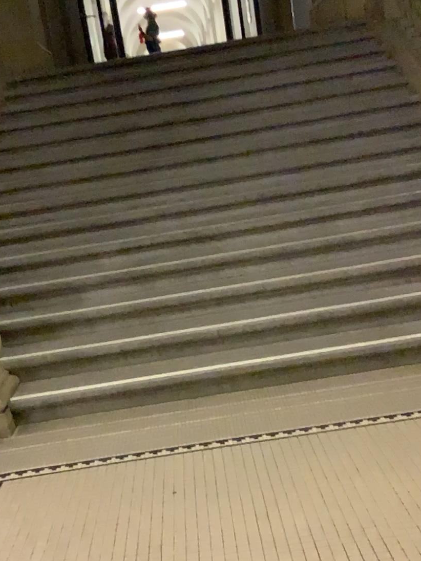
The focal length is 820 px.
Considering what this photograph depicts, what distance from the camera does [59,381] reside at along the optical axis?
14.9 feet

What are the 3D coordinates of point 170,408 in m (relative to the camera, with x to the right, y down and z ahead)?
(-0.21, 0.67, 4.24)

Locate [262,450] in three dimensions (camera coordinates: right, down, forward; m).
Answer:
(0.23, 0.75, 3.57)

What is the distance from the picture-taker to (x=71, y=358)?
185 inches

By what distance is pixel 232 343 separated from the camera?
15.6 ft

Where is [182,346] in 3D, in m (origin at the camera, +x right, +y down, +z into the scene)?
(-0.16, 0.39, 4.73)

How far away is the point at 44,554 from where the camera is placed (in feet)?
9.43

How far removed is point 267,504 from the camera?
305 centimetres

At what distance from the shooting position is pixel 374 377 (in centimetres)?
431

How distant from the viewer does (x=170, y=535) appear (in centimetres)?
290

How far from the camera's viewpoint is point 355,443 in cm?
353

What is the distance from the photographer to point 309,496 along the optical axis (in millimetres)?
3057
